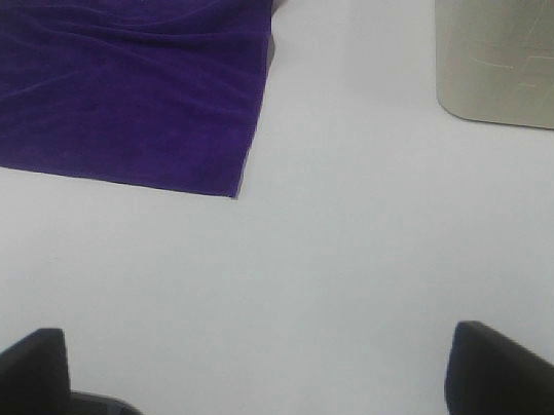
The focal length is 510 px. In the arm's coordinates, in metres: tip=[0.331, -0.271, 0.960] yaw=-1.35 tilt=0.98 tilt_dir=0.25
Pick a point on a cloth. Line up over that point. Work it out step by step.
Cloth: pixel (125, 91)
Where the gripper would land: below the image
Gap right in the image ≈ -0.121 m
Gap up in the image ≈ 0.341 m
Image right, in the arm's axes = (cos(yaw), sin(yaw)) = (cos(-1.35), sin(-1.35)) = (0.219, -0.976)
Image up, in the arm's axes = (-sin(yaw), cos(yaw)) = (0.976, 0.219)
Move = gap right × image right + gap up × image up = -0.121 × (0.219, -0.976) + 0.341 × (0.976, 0.219) = (0.306, 0.193) m
Target = tip + move = (0.331, -0.271) + (0.306, 0.193) = (0.637, -0.078) m
Distance to move = √(0.306² + 0.193²) = 0.362 m
Lined up before moving (within 0.02 m)? 0.362 ≥ 0.02, so no
